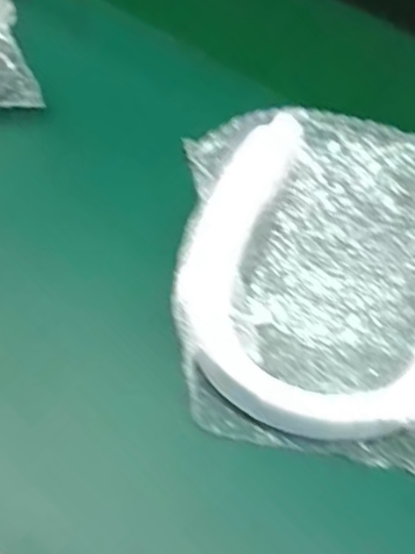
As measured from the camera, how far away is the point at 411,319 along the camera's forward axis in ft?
1.368

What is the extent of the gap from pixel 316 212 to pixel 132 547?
42.3cm

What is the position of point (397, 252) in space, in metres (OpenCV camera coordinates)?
(0.120, -0.014, 0.440)

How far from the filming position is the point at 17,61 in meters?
0.511

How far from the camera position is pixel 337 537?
25.04 inches

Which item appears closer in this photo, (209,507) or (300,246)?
(300,246)

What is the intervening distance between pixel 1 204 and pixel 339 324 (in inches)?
13.28

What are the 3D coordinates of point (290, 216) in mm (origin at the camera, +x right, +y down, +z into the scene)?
(56, -39, 467)

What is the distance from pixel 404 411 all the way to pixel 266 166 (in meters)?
0.180

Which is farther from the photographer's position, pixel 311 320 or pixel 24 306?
pixel 24 306

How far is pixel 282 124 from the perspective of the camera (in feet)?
1.534

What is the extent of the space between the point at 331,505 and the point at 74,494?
0.270 meters

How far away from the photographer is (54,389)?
684 millimetres

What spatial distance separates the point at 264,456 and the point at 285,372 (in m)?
0.298

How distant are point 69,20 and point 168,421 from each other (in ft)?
1.274

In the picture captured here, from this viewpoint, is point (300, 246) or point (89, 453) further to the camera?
point (89, 453)

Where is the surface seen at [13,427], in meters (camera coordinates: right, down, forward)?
(-0.202, 0.157, 0.674)

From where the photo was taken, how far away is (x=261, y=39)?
0.680 m

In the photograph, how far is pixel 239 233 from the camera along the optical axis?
431mm

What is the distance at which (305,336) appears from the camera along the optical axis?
0.437 metres

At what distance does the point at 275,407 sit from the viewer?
382 mm
